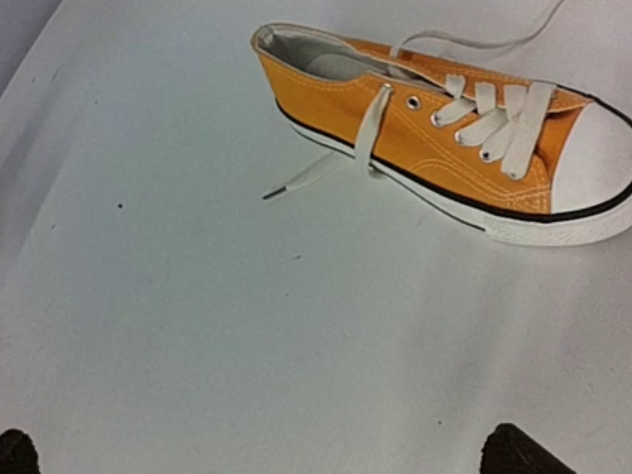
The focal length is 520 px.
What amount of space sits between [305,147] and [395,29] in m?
0.115

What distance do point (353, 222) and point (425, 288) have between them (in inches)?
2.53

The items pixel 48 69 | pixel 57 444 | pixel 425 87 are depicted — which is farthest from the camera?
pixel 48 69

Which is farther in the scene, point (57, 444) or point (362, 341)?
point (57, 444)

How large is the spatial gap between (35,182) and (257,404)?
38.6cm

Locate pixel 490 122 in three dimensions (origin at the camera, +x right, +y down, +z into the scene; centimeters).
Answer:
(8.7, -5.5, 24.3)

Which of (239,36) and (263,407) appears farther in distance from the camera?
(239,36)

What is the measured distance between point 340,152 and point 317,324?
11.0 cm

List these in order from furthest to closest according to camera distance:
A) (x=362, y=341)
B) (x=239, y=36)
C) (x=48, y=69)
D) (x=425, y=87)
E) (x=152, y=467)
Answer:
1. (x=48, y=69)
2. (x=239, y=36)
3. (x=152, y=467)
4. (x=362, y=341)
5. (x=425, y=87)

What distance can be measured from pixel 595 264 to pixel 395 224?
118mm

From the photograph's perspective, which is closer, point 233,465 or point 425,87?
point 425,87

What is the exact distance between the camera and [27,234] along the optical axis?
0.480 meters

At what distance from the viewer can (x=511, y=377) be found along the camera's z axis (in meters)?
0.242

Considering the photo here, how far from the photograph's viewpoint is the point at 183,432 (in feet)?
1.019

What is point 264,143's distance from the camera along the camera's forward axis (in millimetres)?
377

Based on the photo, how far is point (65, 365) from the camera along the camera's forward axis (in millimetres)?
381

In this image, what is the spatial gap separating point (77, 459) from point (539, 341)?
1.072 feet

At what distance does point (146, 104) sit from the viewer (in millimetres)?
469

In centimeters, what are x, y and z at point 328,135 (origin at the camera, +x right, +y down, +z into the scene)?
(0.8, -6.3, 31.8)

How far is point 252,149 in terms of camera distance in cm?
37.9

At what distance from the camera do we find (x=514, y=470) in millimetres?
87

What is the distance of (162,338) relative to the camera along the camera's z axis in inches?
13.72

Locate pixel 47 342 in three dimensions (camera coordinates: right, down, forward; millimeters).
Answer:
(-230, 96, 401)
